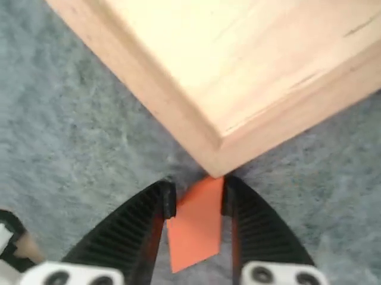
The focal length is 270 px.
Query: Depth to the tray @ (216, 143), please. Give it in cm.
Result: 10.5
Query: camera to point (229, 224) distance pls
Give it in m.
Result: 0.134
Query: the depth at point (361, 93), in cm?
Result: 8.4
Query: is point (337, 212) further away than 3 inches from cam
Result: Yep
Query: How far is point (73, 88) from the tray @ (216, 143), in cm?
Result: 6.0
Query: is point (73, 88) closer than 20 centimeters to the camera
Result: Yep
